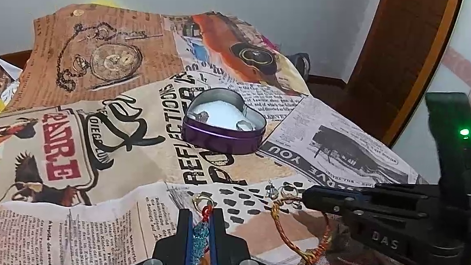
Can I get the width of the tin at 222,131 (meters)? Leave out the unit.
0.096
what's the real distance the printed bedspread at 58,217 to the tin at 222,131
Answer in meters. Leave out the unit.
0.190
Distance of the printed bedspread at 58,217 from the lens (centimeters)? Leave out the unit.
19.0
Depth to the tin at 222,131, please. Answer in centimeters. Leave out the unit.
27.7
